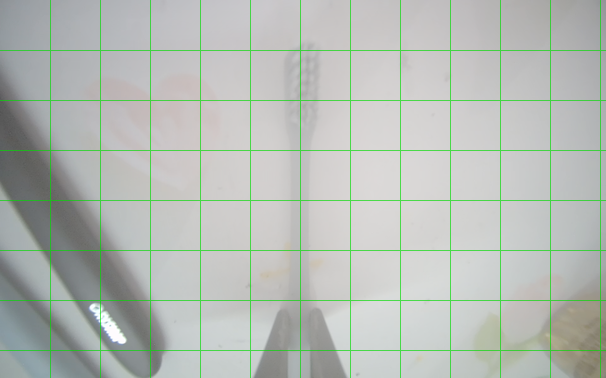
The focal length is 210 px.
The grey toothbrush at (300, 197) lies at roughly 8.0 cm from the camera.
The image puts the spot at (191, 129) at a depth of 6.9 cm.
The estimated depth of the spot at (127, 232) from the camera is 7.6 cm.
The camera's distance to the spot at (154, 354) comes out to 9.0 cm.
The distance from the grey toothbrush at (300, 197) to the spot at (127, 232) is 6.3 cm.
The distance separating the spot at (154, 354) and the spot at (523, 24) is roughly 18.2 cm.
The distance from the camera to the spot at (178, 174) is 7.2 cm.
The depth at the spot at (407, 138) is 8.0 cm.
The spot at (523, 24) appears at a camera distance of 7.3 cm.
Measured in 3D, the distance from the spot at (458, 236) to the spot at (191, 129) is 11.9 cm.
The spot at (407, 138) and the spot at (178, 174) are 8.3 cm apart.
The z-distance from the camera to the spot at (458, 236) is 9.7 cm.
